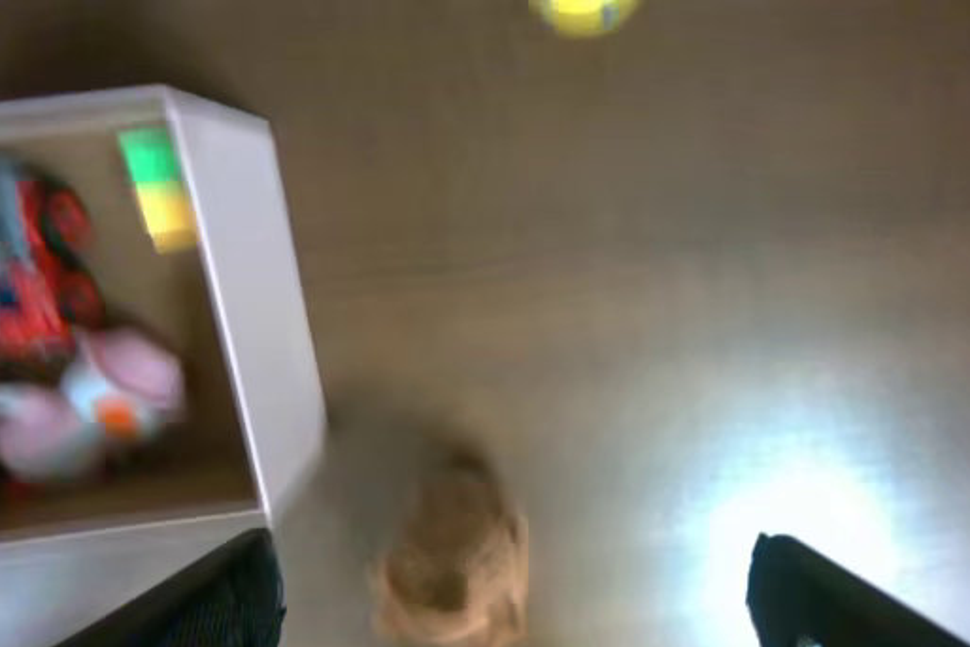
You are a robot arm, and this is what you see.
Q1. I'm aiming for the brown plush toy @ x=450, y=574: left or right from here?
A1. left

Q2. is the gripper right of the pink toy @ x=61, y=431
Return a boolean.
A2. true

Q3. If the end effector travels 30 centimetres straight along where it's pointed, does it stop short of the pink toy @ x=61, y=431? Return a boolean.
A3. false

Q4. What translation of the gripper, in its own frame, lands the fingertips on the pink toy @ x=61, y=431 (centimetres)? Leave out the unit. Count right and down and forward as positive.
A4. [-24.5, 10.7, 19.7]

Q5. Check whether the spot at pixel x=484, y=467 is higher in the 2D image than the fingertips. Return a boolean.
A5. true

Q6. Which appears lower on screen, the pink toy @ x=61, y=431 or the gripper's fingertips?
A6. the gripper's fingertips

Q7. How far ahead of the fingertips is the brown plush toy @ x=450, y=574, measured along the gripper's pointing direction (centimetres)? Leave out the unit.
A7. 15.6

